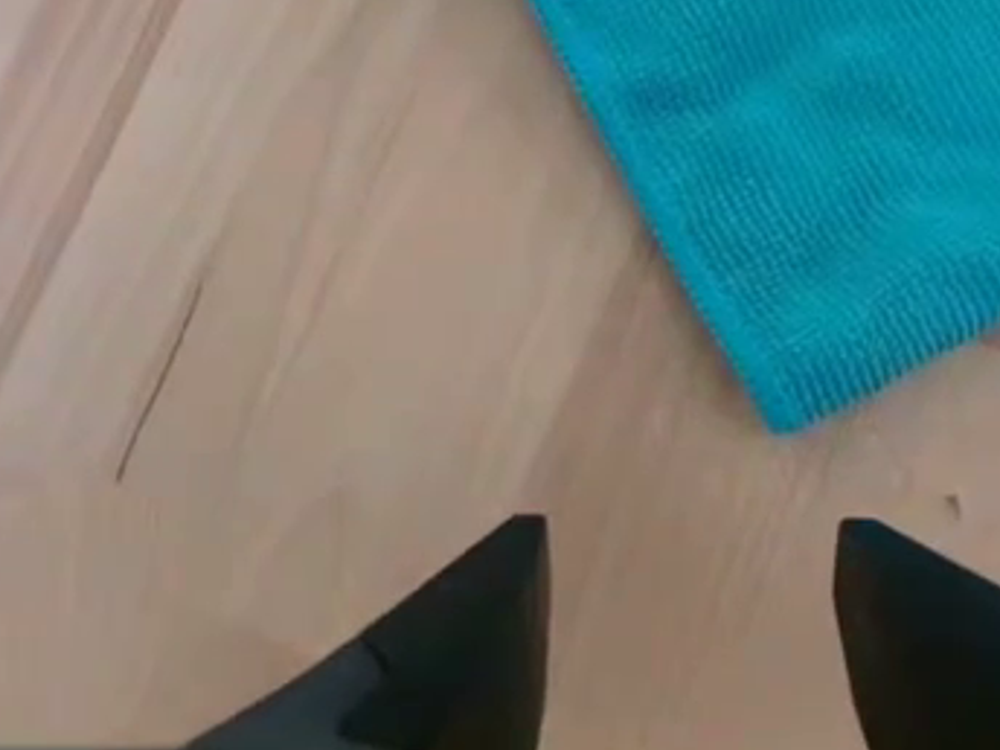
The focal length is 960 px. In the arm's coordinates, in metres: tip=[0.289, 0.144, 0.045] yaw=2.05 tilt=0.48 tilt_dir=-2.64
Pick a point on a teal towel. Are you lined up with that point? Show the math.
Teal towel: pixel (931, 91)
Going straight down, the gripper lands at: (672, 564)
Error right in the image ~ 0.045 m
Error up in the image ~ 0.082 m
Image right, in the arm's axes = (cos(yaw), sin(yaw)) = (cos(2.05), sin(2.05)) = (-0.461, 0.887)
Image up, in the arm's axes = (-sin(yaw), cos(yaw)) = (-0.887, -0.461)
Move = error right * image right + error up * image up = 0.045 * (-0.461, 0.887) + 0.082 * (-0.887, -0.461) = (-0.093, 0.002) m
Target = tip + move = (0.289, 0.144) + (-0.093, 0.002) = (0.196, 0.146) m
Length of the move = sqrt((-0.093)**2 + 0.002**2) = 0.093 m
Lined up (within 0.02 m)? 0.093 >= 0.02, so no
